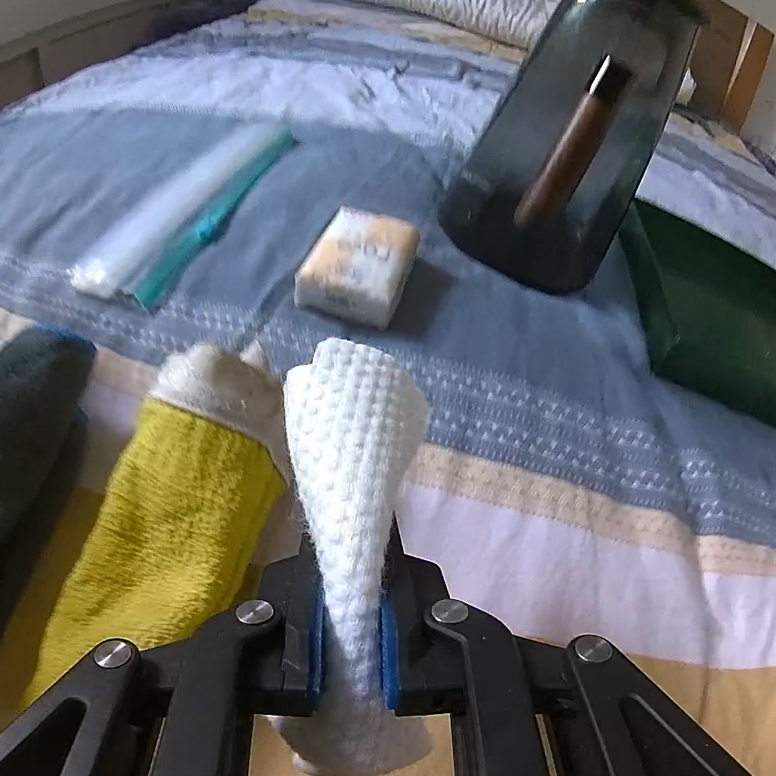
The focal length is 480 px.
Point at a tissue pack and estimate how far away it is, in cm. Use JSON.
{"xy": [361, 266], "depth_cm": 24.6}
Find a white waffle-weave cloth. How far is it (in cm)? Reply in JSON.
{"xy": [352, 462], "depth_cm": 10.3}
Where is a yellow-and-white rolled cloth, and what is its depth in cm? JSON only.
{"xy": [182, 469], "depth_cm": 15.4}
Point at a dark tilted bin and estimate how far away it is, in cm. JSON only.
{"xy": [574, 137], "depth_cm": 18.6}
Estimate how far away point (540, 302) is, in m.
0.284
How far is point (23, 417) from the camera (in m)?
0.163
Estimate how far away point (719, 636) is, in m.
0.160
